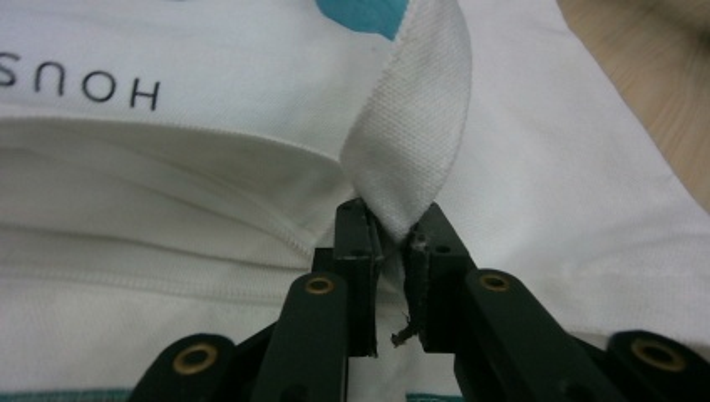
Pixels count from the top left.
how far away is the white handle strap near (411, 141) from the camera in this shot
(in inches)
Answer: ~3.4 in.
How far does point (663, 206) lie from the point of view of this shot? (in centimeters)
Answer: ~17.3 cm.
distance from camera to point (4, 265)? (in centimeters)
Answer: ~10.9 cm.
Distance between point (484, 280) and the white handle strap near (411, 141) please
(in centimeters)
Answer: ~3.6 cm.
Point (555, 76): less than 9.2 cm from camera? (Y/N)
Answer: N.
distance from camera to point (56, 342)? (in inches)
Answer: ~4.0 in.
